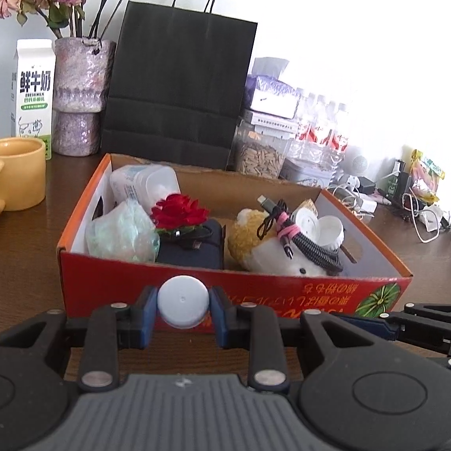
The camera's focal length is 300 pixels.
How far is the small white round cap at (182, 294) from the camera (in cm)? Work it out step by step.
Physical size ≈ 2.4 cm
Edge pixels: (182, 275), (182, 329)
Size in the image = 329 − 275 = 54 px
Distance from the camera = focal length × physical size / size in the image = 300 × 2.4 / 54 = 13.3 cm
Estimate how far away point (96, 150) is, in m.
0.579
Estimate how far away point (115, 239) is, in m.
0.227
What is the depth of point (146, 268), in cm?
18.5
